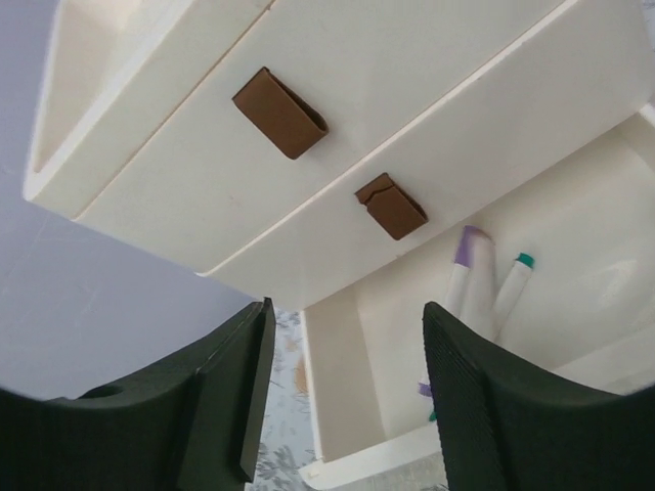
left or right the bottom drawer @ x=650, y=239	right
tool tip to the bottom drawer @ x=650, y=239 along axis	0.081 metres
